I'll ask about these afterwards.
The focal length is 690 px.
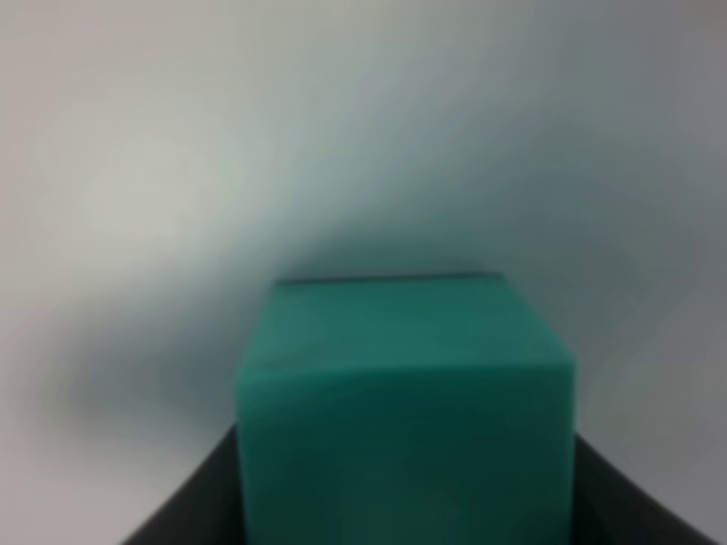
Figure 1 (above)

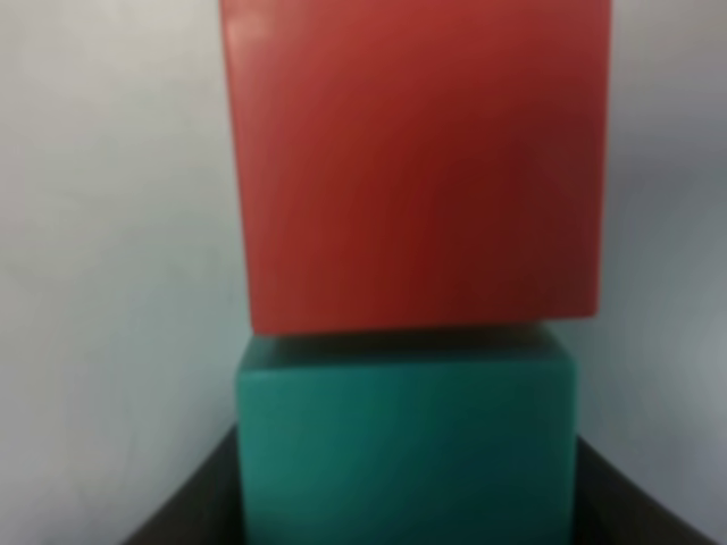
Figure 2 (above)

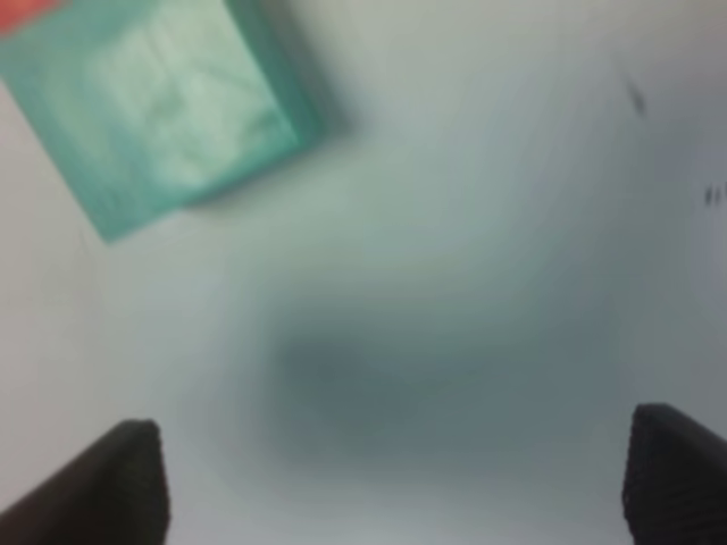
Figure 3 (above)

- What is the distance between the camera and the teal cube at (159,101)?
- It's roughly 0.130 m from the lens.
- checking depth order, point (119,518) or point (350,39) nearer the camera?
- Point (119,518) is nearer the lens.
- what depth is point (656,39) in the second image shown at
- 0.115 m.
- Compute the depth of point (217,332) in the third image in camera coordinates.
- The camera is 0.144 m from point (217,332) in the third image.
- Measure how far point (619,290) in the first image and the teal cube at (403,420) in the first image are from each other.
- 0.064 m or so.
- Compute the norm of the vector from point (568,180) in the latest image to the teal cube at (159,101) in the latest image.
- It comes to 0.081 m.
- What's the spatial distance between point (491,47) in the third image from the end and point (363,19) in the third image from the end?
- I'd say 0.023 m.
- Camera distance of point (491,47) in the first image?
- Roughly 0.125 m from the viewpoint.
